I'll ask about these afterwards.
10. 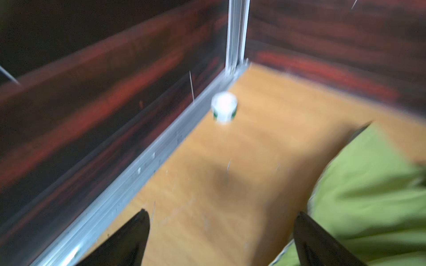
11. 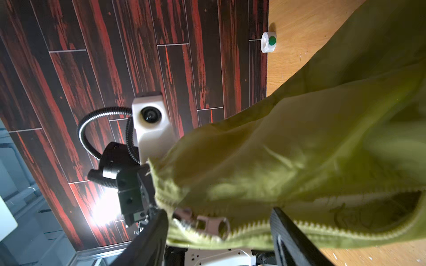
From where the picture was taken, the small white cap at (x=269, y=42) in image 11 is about 452 mm away.
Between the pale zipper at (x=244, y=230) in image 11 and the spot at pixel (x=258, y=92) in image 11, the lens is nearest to the pale zipper at (x=244, y=230) in image 11.
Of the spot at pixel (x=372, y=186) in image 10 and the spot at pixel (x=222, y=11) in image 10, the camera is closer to the spot at pixel (x=372, y=186) in image 10.
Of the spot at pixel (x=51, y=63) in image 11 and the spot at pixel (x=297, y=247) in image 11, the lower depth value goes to the spot at pixel (x=297, y=247) in image 11.
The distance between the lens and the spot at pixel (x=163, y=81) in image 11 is 562 mm.
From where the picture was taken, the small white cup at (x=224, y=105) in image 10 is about 296 mm away.
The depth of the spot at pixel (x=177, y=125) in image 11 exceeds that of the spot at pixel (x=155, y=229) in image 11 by 543 mm.
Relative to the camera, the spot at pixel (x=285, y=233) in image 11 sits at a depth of 70 mm.
